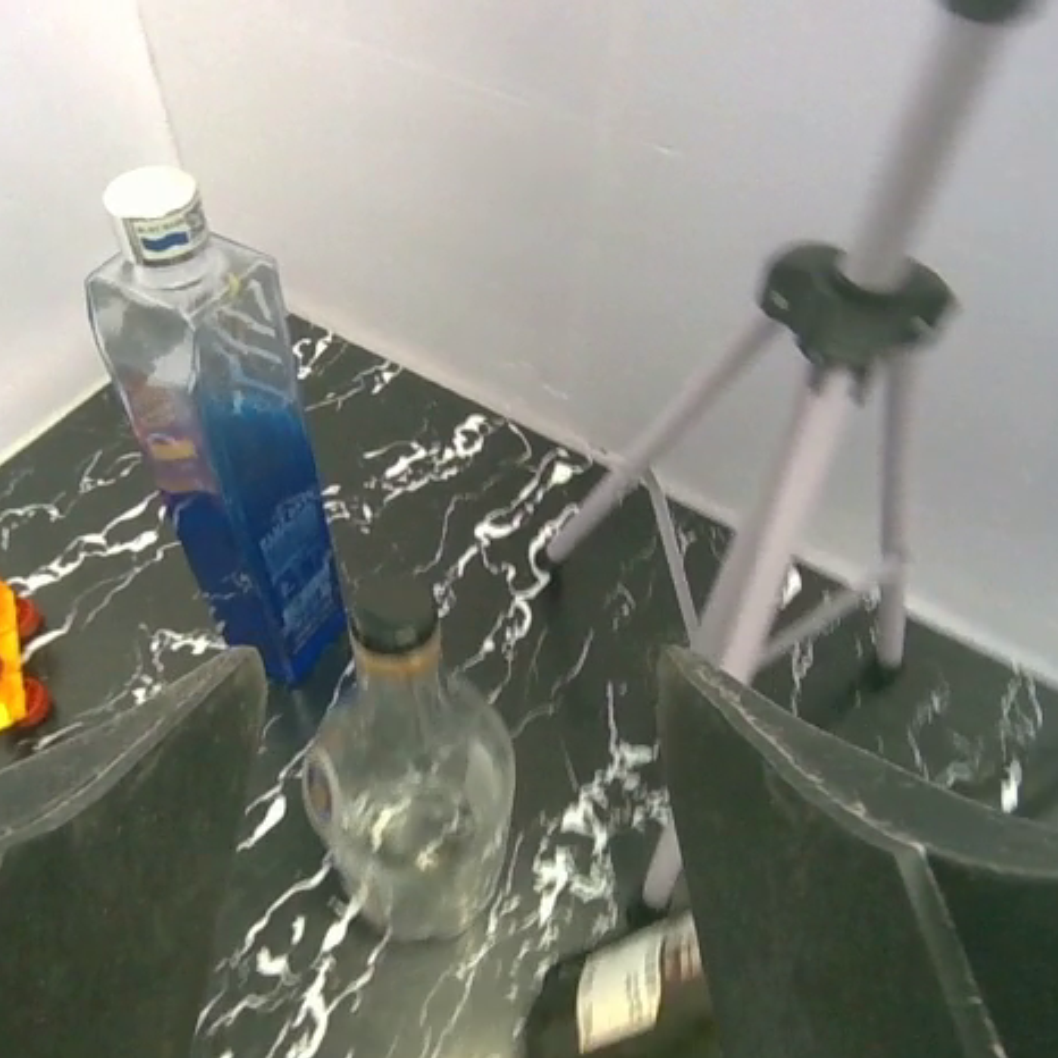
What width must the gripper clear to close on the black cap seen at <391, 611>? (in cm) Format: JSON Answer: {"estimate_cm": 2.7}
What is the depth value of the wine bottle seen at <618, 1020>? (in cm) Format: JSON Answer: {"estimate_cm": 35.9}
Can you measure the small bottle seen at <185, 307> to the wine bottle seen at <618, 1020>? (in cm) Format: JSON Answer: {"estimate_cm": 32.9}
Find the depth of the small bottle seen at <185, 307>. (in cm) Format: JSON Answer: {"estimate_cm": 33.5}
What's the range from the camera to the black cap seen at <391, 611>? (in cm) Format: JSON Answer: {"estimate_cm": 27.9}
